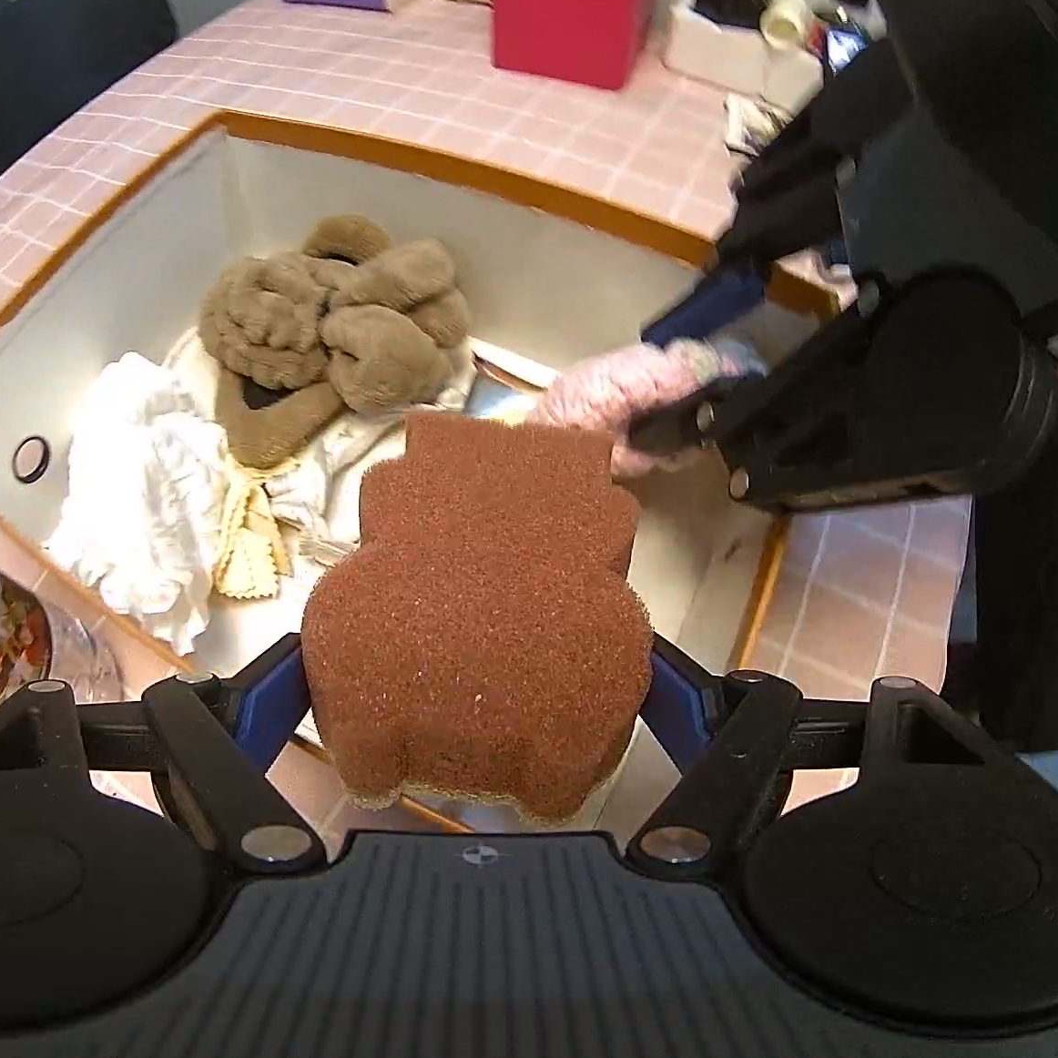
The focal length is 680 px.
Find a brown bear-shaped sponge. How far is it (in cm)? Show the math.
Position in the image: (476, 615)
Edges: (307, 602), (652, 629)
Size in the image = sqrt((652 - 307)^2 + (629 - 602)^2) = 346 px
True size ≈ 6.9 cm
Depth = focal length * true size / size in the image = 680 * 6.9 / 346 = 13.6 cm
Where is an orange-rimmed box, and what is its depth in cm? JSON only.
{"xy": [467, 164], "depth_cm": 25.3}
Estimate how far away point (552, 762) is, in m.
0.116
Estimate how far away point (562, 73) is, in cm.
48.3
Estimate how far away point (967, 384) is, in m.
0.101
